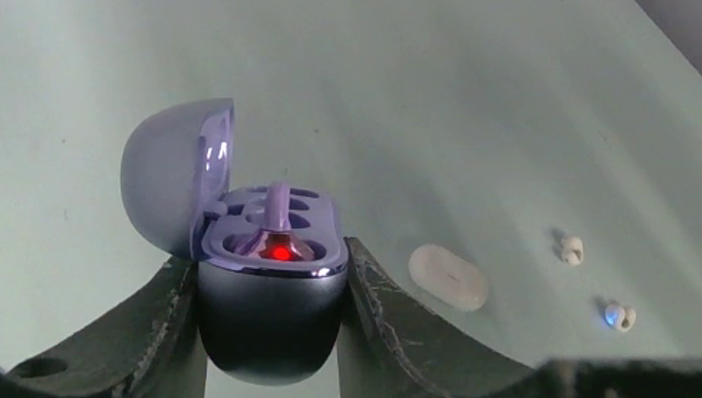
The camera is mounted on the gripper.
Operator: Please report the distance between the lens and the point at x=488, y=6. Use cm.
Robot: Roughly 77 centimeters
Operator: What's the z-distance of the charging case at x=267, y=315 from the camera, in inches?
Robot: Roughly 4 inches
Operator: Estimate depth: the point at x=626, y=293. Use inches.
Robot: Roughly 23 inches
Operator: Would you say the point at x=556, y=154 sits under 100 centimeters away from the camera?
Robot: Yes
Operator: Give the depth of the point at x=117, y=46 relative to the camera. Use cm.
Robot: Roughly 53 centimeters
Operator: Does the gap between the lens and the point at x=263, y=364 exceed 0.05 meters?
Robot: Yes
